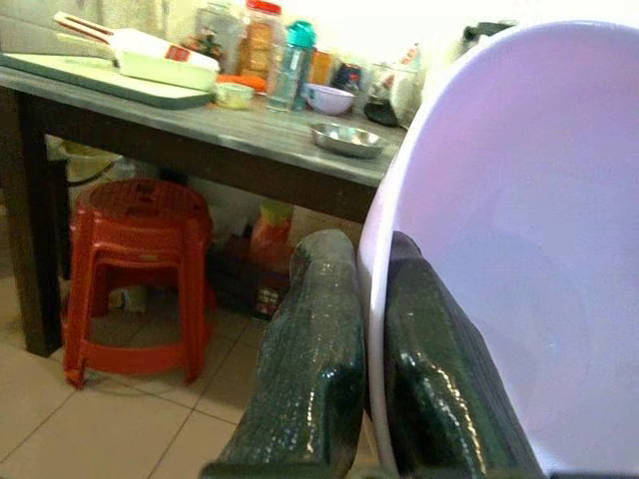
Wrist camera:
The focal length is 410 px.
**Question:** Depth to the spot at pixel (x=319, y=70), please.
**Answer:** Roughly 117.5cm.

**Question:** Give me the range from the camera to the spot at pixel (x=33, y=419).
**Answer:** Roughly 90.7cm.

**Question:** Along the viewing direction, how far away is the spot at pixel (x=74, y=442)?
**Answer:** Roughly 88.1cm.

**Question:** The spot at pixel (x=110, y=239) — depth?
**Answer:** Roughly 87.0cm.

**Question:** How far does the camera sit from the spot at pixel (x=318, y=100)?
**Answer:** Roughly 108.4cm.

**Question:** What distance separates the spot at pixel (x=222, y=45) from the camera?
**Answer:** Roughly 118.9cm.

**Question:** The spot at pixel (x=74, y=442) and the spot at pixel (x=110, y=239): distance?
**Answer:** Roughly 45.0cm.

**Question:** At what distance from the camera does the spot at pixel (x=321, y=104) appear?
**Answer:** Roughly 108.6cm.

